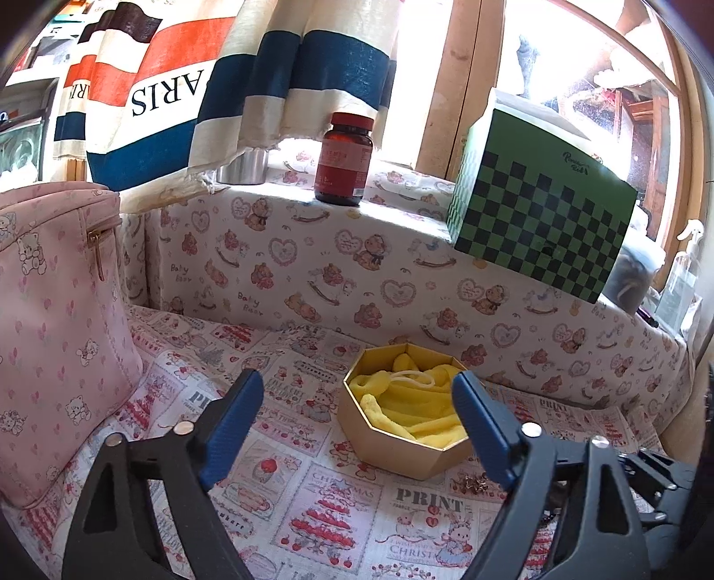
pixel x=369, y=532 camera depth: 12.5 cm
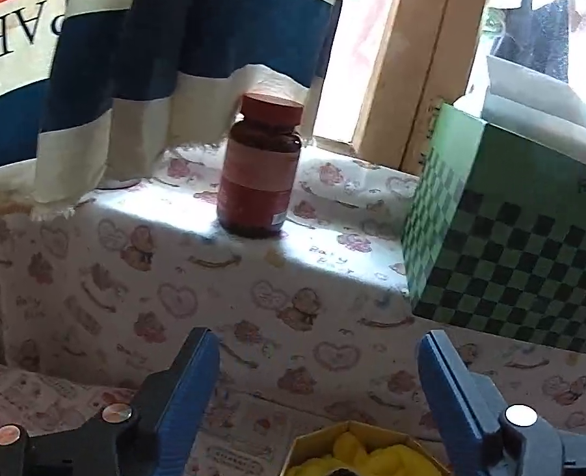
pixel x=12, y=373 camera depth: 28.6 cm
